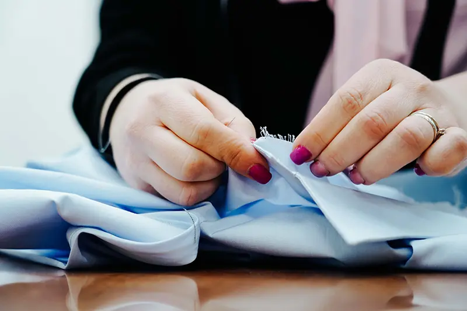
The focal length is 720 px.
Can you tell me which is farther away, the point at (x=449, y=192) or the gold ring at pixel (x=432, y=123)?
The point at (x=449, y=192)
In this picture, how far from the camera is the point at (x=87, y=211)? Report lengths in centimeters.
About 39.8 centimetres
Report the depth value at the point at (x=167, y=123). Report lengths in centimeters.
About 44.3 centimetres
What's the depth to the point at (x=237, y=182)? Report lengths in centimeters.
About 43.1 centimetres
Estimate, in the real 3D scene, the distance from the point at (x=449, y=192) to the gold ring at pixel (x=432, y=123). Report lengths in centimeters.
About 13.3 centimetres
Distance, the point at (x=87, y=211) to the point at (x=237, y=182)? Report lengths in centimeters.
About 9.1 centimetres
